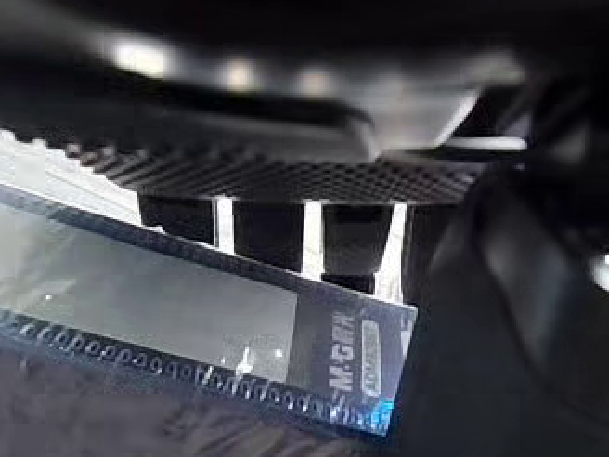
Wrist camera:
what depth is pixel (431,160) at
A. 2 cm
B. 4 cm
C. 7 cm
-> C.
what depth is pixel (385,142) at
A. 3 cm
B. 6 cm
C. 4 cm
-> B.
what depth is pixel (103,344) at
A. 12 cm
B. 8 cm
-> B.
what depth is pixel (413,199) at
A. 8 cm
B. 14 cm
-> A.
